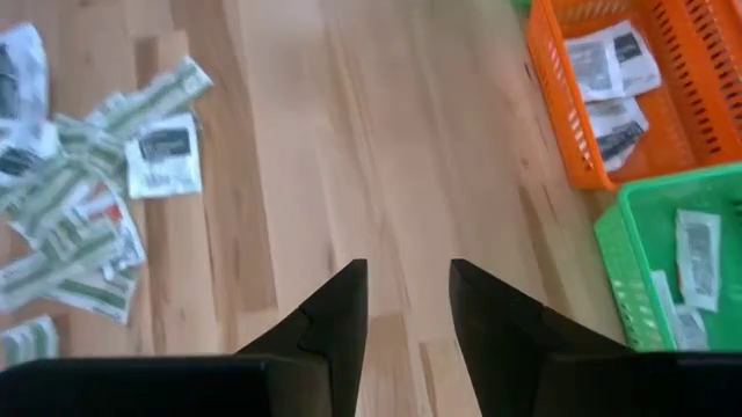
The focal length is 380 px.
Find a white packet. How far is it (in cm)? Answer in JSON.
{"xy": [699, 225], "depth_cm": 24.7}
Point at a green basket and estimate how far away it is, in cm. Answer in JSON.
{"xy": [634, 227], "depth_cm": 19.8}
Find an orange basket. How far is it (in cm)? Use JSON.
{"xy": [689, 28], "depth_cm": 25.0}
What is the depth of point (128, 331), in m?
0.253
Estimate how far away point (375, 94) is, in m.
0.282
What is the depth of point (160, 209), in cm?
27.0
